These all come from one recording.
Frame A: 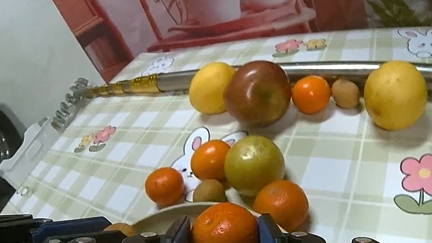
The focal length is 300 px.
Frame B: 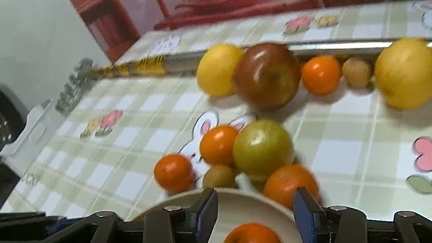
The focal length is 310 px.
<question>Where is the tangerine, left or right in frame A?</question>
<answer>right</answer>
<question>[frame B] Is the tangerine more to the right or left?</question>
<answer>right</answer>
